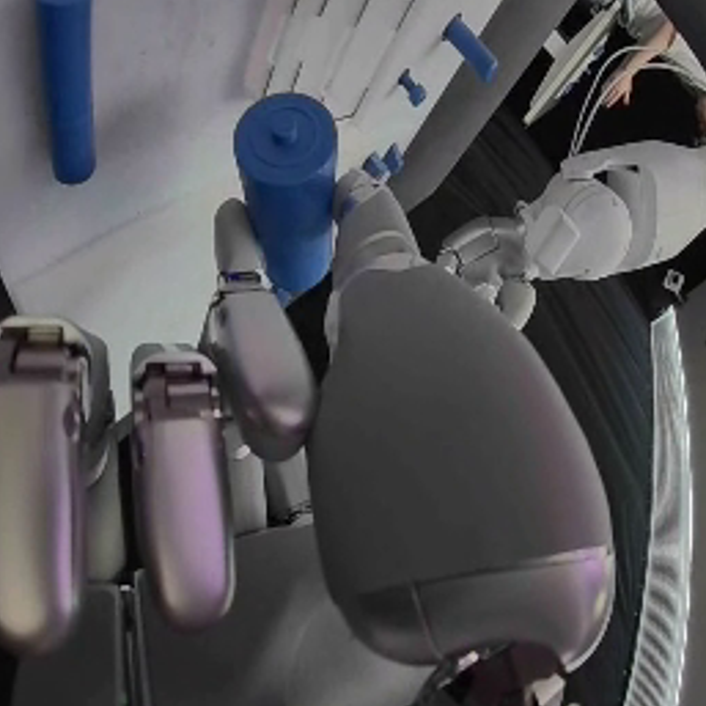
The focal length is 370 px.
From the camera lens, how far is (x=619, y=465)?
149.4 cm

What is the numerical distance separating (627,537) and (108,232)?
199.0cm

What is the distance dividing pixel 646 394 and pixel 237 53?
8.746 feet

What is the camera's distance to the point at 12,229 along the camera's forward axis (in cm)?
9.1

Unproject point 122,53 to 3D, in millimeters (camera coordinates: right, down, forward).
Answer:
(-70, -72, 83)

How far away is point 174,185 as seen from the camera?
15.1cm

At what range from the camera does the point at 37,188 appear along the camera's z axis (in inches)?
3.54

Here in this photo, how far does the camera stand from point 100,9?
0.221 ft

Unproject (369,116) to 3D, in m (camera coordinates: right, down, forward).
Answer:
(0.014, -0.136, 0.246)

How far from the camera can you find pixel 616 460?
149.5 centimetres

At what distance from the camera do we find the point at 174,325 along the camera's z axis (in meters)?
0.250

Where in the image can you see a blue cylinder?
(289, 188)

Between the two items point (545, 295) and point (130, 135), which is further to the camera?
point (545, 295)

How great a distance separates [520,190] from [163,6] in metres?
1.965

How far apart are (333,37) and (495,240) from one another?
1.007 feet

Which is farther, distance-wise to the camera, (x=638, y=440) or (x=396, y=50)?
(x=638, y=440)

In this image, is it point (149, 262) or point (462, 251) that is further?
point (462, 251)

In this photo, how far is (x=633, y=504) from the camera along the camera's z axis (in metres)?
1.488
